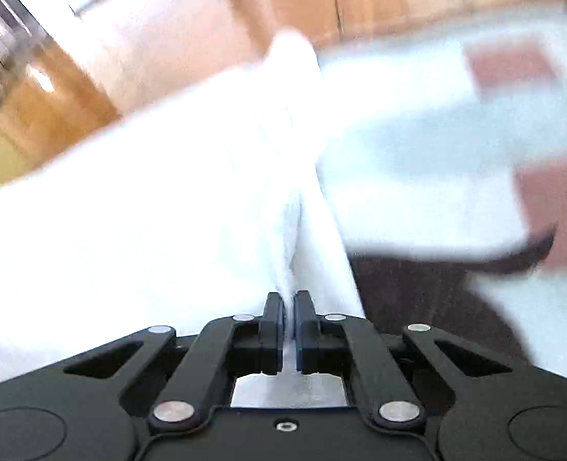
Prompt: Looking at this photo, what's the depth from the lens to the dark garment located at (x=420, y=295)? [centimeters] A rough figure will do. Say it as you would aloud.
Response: nineteen centimetres

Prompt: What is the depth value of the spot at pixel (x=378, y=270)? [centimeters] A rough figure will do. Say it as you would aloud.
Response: twenty centimetres

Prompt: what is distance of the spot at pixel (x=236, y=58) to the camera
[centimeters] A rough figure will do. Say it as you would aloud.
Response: forty-two centimetres

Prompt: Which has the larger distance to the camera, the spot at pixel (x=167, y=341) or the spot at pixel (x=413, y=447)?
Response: the spot at pixel (x=167, y=341)

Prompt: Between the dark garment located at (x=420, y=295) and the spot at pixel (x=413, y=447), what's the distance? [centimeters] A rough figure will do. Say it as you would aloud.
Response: fourteen centimetres

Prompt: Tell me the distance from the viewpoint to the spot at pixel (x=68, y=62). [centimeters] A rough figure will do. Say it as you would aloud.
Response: eighty-one centimetres

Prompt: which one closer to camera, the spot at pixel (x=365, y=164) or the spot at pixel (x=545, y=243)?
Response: the spot at pixel (x=545, y=243)

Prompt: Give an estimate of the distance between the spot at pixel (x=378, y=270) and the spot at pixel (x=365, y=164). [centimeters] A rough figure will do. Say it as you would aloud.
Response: eight centimetres

